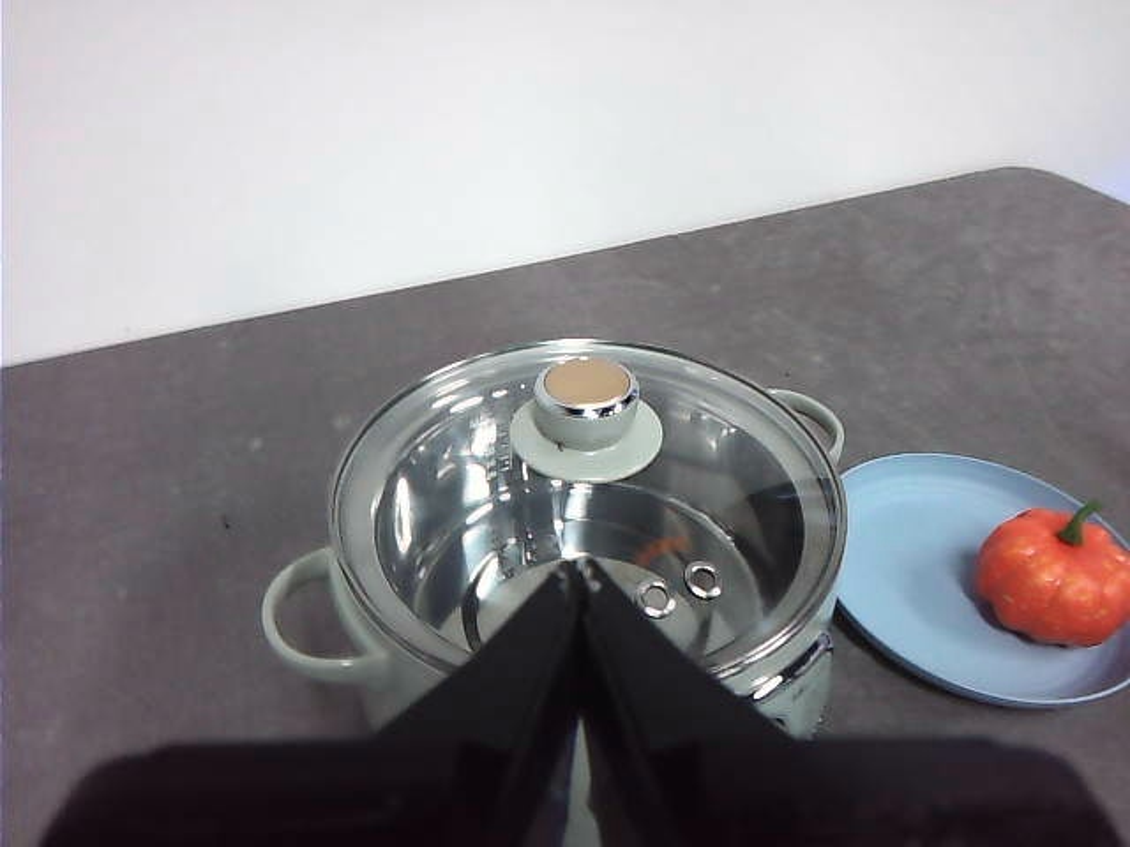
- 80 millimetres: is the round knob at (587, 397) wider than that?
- no
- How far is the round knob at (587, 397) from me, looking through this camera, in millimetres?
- 336 millimetres or so.
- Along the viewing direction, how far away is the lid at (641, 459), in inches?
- It's about 13.7 inches away.
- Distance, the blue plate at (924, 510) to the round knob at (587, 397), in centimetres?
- Just about 32.0 centimetres.
